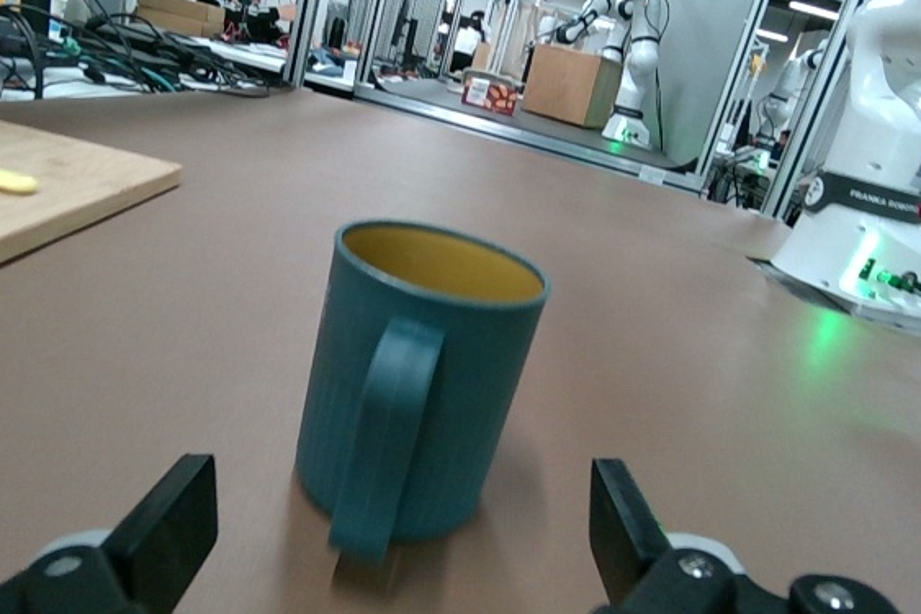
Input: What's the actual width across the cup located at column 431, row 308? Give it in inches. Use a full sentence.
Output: To grasp the cup located at column 431, row 308, the gripper must open about 2.9in.
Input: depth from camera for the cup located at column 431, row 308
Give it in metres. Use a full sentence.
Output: From where the picture was taken, the cup located at column 431, row 308 is about 0.201m away.
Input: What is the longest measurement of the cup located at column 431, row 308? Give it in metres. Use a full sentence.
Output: The longest side of the cup located at column 431, row 308 is approximately 0.127m.
